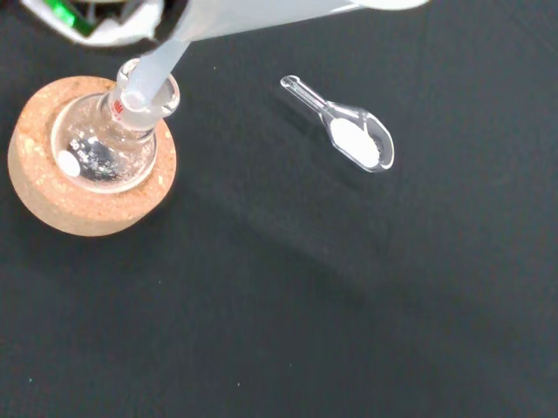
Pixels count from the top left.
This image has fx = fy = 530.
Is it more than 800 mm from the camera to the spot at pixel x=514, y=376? No
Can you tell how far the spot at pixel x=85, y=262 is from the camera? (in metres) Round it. Approx. 0.28 m
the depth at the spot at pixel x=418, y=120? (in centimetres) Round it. Approx. 47 cm
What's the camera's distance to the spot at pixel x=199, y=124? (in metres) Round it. Approx. 0.34 m
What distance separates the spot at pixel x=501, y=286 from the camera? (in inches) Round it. Approx. 19 in
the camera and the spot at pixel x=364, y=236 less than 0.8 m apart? Yes
